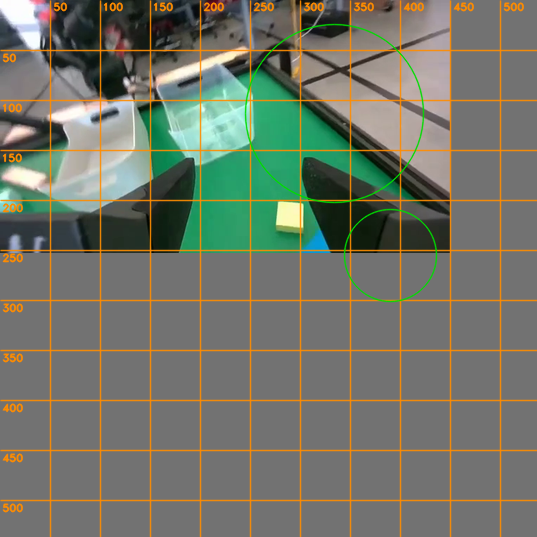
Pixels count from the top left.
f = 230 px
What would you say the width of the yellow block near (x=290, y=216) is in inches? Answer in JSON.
{"result_in": 1.2}
